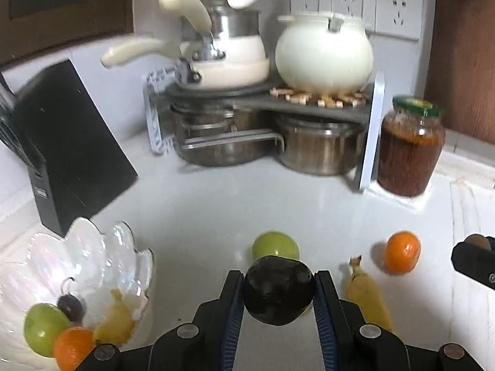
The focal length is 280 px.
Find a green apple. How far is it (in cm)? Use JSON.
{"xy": [276, 246], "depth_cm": 26.6}
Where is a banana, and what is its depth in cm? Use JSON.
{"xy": [369, 302], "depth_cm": 23.2}
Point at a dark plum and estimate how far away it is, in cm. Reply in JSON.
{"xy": [278, 290], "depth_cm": 10.5}
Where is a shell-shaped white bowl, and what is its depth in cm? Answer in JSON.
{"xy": [52, 249], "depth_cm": 23.5}
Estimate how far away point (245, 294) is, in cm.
10.9
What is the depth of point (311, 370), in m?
0.204
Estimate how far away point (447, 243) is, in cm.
33.1
